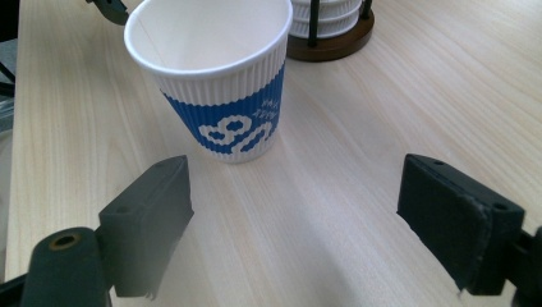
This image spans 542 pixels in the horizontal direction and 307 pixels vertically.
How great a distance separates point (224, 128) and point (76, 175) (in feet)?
0.397

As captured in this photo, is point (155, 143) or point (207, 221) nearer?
point (207, 221)

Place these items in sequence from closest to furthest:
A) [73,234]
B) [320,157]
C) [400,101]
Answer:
[73,234] < [320,157] < [400,101]

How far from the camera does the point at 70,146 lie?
0.678ft

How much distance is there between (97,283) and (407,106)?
8.58 inches

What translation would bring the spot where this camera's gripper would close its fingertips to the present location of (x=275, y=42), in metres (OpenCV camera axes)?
(-0.007, -0.055, 0.010)

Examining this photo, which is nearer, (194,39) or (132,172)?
(194,39)

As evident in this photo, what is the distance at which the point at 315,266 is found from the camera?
0.155 metres

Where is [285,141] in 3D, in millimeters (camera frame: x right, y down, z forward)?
(11, -8, 200)

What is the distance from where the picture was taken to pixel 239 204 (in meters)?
0.176

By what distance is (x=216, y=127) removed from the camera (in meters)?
0.152

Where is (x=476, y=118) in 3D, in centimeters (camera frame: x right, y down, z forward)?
(15.0, -2.5, 20.1)

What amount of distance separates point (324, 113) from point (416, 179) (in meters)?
0.131

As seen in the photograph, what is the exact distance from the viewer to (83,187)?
187mm

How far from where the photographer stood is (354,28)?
244 mm

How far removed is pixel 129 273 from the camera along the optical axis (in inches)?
2.66

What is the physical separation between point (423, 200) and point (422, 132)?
132 millimetres

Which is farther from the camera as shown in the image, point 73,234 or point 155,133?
point 155,133

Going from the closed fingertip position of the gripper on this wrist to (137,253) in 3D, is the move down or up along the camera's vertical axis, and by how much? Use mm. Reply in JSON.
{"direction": "down", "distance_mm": 18}

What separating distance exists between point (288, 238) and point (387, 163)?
0.276 feet

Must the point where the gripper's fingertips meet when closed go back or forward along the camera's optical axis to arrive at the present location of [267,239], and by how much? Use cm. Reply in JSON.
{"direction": "forward", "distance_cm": 5.1}

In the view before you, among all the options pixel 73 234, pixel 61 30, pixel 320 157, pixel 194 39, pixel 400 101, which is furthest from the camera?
pixel 61 30

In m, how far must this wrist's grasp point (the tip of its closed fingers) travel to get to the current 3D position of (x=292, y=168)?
0.076

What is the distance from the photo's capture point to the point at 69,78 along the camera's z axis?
251 millimetres

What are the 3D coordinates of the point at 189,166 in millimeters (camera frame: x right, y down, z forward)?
(-56, 10, 192)

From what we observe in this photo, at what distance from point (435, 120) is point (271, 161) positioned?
12.4 cm

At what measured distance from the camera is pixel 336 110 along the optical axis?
21.2 centimetres
